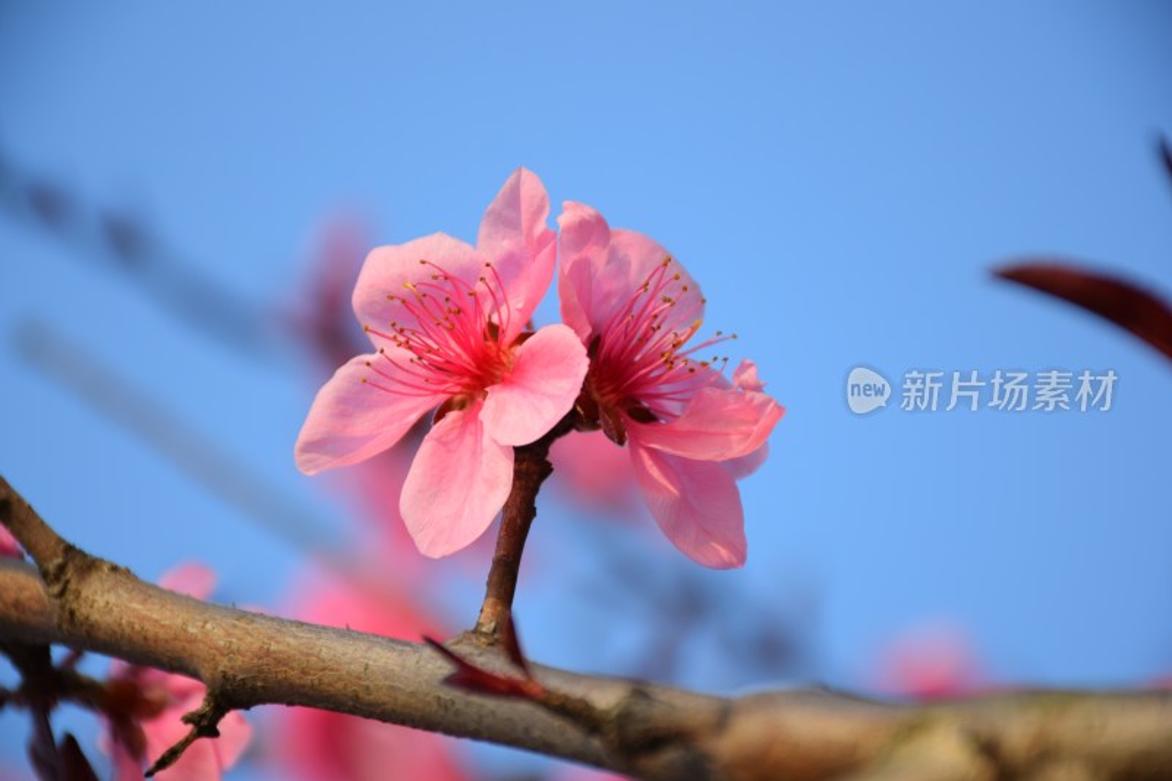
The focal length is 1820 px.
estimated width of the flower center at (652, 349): 1.6 cm
